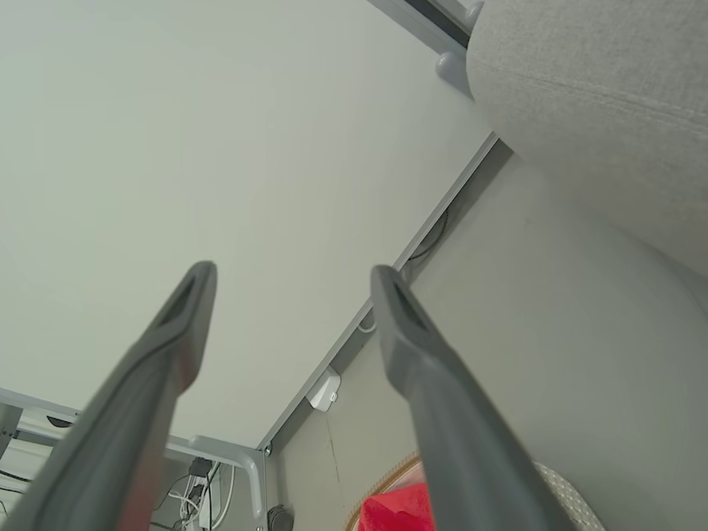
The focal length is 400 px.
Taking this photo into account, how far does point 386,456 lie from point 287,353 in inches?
10.97

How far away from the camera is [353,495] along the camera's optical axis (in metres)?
0.744

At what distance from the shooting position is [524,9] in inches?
12.09

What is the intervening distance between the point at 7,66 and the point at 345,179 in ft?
1.740

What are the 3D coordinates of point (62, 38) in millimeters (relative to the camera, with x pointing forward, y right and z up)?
(468, -398, 313)

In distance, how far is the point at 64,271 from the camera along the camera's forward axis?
0.620m

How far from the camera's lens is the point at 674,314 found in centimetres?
46.8

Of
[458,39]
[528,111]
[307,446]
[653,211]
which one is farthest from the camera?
[307,446]

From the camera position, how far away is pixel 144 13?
0.484 metres

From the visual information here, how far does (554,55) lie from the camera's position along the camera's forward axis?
0.889 ft

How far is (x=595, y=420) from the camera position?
0.487 m

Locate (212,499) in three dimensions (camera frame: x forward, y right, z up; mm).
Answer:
(1226, -457, -762)

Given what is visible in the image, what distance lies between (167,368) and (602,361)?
0.554 m

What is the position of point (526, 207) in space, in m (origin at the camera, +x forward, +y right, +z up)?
(0.699, 0.287, 0.098)

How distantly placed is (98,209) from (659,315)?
782mm

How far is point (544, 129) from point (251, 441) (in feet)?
3.051

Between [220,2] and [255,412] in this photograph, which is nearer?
[220,2]

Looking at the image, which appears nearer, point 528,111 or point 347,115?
point 528,111

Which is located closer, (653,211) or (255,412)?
(653,211)

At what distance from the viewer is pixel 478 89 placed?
39.1 centimetres

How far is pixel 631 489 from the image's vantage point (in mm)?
433

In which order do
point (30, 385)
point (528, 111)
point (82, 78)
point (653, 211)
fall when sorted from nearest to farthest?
point (653, 211)
point (528, 111)
point (82, 78)
point (30, 385)

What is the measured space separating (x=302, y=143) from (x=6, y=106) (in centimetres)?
44.1
